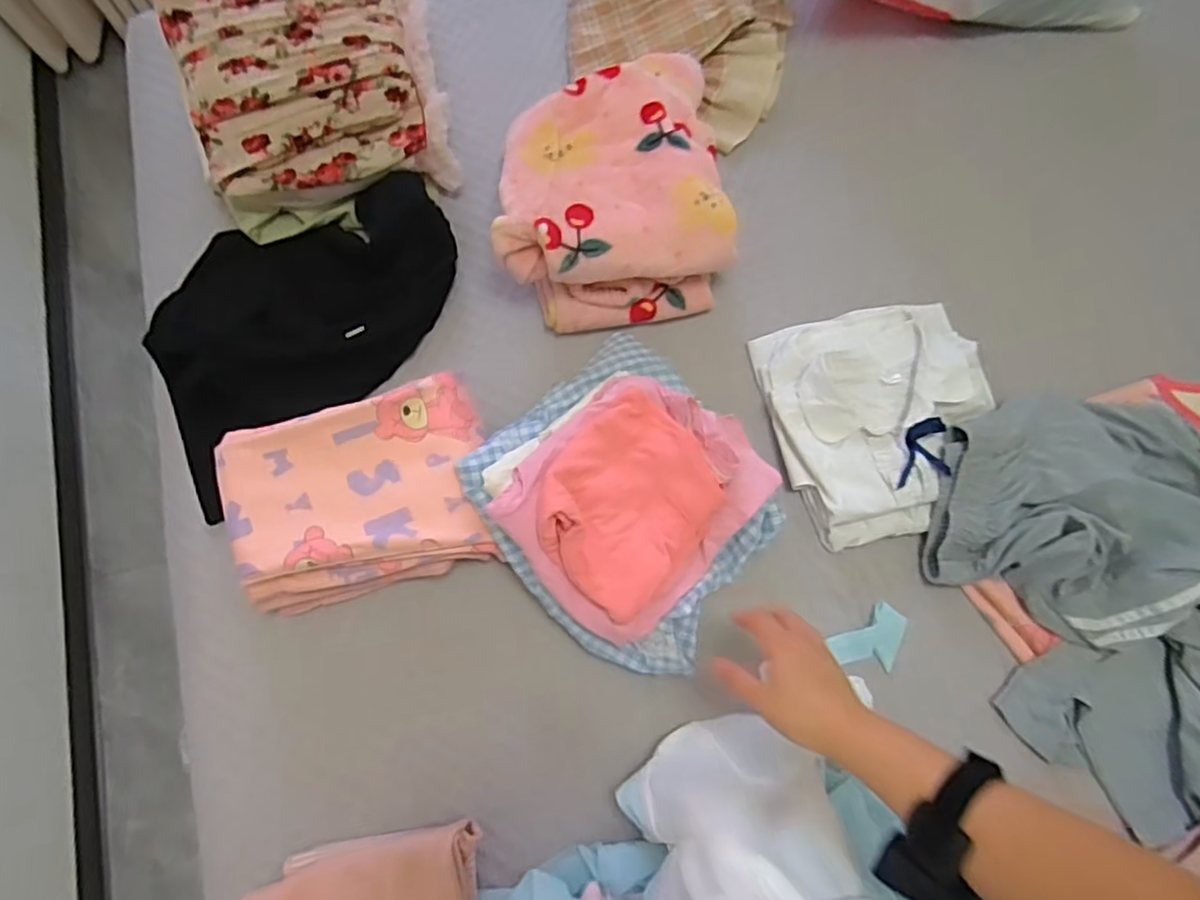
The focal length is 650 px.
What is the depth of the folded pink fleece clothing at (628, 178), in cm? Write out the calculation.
Edge pixels: (614, 64), (612, 327)
Real size: about 31.0 cm
Size in the image = sqrt((614 - 612)^2 + (327 - 64)^2) = 263 px
Depth = focal length * real size / size in the image = 650 * 31.0 / 263 = 76.6 cm
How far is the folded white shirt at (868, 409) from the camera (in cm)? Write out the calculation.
Edge pixels: (850, 311), (921, 534)
Real size: about 26.3 cm
Size in the image = sqrt((921 - 850)^2 + (534 - 311)^2) = 234 px
Depth = focal length * real size / size in the image = 650 * 26.3 / 234 = 73.1 cm
